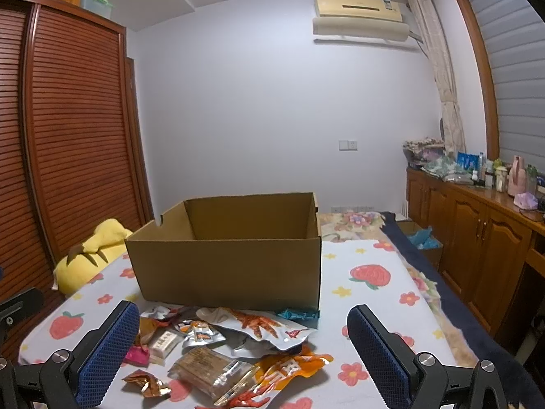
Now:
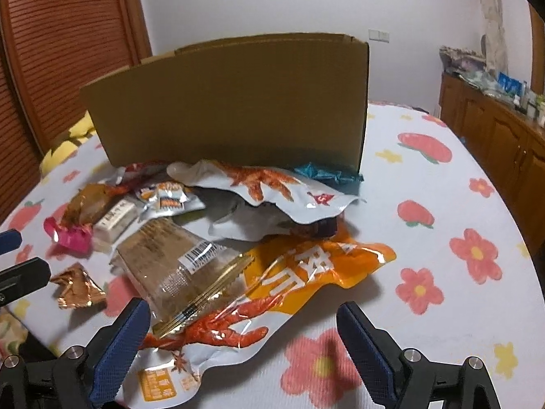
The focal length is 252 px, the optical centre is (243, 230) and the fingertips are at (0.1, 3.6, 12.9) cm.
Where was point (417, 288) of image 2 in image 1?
[351, 373]
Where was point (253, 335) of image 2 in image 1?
[262, 401]
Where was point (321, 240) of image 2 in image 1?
[293, 356]
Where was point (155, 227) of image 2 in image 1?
[201, 351]
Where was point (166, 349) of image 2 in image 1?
out of view
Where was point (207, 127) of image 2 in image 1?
[222, 287]
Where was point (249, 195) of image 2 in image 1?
[254, 334]
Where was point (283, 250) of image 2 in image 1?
[274, 362]
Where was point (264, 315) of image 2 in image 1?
[267, 392]
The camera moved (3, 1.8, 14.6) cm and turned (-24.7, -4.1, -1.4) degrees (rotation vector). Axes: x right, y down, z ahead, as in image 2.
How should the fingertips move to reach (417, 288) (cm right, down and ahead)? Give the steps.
Same point in image 1: (351, 373)
Lens distortion: too large to triangulate
Depth by eye ≈ 13.0 cm
Right of the camera ≈ 11.1 cm
Down from the camera ≈ 3.7 cm
Offset = (right, down, depth) − fingertips = (11.1, 3.7, 13.0) − (0.1, 3.6, 12.9) = (11.0, 0.1, 0.1) cm
Would the fingertips close on that exact spot? no
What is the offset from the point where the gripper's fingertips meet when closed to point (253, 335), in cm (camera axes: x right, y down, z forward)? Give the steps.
Same point in image 1: (262, 401)
Lens distortion: too large to triangulate
Depth by eye ≈ 11.2 cm
Right of the camera ≈ 0.5 cm
Down from the camera ≈ 4.9 cm
Offset = (right, down, depth) − fingertips = (0.5, 4.9, 11.2) − (0.1, 3.6, 12.9) = (0.4, 1.3, -1.7) cm
Would the fingertips close on that exact spot? yes
